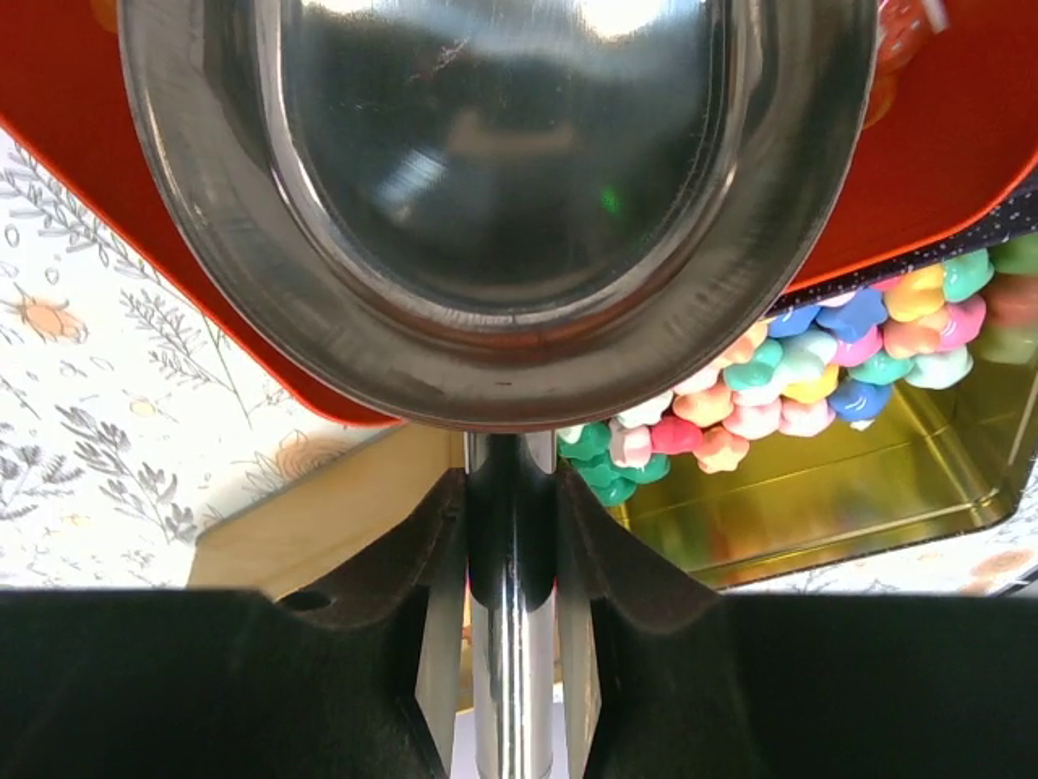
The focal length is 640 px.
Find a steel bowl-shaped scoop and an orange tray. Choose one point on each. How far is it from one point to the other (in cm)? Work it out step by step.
Steel bowl-shaped scoop: pixel (498, 215), depth ≈ 11.0 cm
Orange tray: pixel (957, 142), depth ≈ 14.2 cm
Offset across the image ≈ 10.6 cm
Depth offset = 14.2 - 11.0 = 3.2 cm
Total distance = √(offset across the image² + depth offset²) = √(10.6² + 3.2²) = 11.1 cm
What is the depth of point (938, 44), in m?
0.146
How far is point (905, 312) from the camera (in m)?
0.212
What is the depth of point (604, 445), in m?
0.259
